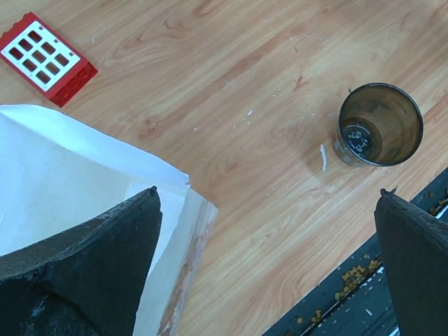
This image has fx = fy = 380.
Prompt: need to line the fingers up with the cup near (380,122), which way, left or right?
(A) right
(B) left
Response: (A)

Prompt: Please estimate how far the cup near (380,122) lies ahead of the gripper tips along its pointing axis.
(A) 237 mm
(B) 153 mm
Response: (A)

